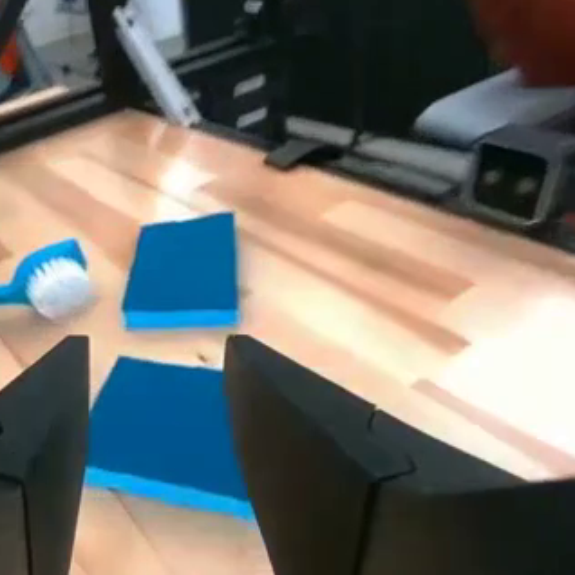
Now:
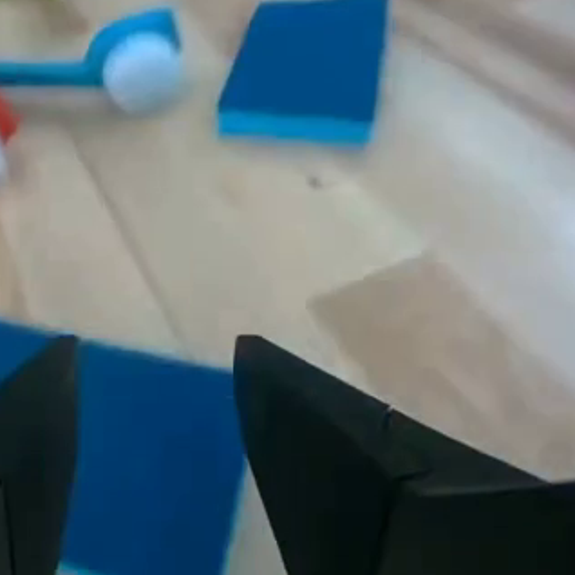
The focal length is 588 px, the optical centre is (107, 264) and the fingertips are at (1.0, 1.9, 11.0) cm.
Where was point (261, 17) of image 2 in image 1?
[144, 237]
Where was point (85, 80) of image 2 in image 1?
[14, 298]
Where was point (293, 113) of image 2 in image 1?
[179, 307]
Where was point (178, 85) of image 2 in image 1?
[89, 296]
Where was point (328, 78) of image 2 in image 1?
[200, 279]
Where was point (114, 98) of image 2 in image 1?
[39, 310]
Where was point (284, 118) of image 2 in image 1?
[174, 312]
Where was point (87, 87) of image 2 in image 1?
[16, 304]
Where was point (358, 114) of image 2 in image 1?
[226, 304]
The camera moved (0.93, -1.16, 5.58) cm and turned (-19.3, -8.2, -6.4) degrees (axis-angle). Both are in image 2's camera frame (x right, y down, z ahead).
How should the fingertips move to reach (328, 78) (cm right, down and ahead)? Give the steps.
Same point in image 1: (200, 279)
Lens distortion: small, but the shift is too small to rely on once the turn is undone
Depth ~ 24.8 cm
Right of the camera = (x - centre x) * depth / focal length = (328 - 107) * 24.8 / 588 = 9.3 cm
Down from the camera = (y - centre y) * depth / focal length = (78 - 264) * 24.8 / 588 = -7.8 cm
From the fingertips = (right, down, depth) - fingertips = (9.3, -7.8, 24.8) - (1.0, 1.9, 11.0) = (8.3, -9.7, 13.8) cm
Would closing now pinch that exact spot? no
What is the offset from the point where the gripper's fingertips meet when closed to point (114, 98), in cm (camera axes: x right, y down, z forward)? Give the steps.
Same point in image 1: (39, 310)
Lens distortion: small
Without the rotation = (39, 310) rotated by (19.3, 8.2, 6.4) degrees = (130, 105)
Disparity in x = 130 - 114 = 16 px
Pixels from centre = 130 - 107 = 23 px
Depth = (focal length * move right - pixels from centre * move ahead) / disparity = (588 * 0.93 - 23 * 5.58) / 16 = (546.84 - 128.34) / 16 = 418.5 / 16 = 26.2 cm
Right of the camera = (x - centre x) * depth / focal length = (114 - 107) * 26.2 / 588 = 0.3 cm
Down from the camera = (y - centre y) * depth / focal length = (98 - 264) * 26.2 / 588 = -7.4 cm
From the fingertips = (right, down, depth) - fingertips = (0.3, -7.4, 26.2) - (1.0, 1.9, 11.0) = (-0.7, -9.3, 15.2) cm
Would closing now pinch that exact spot? no
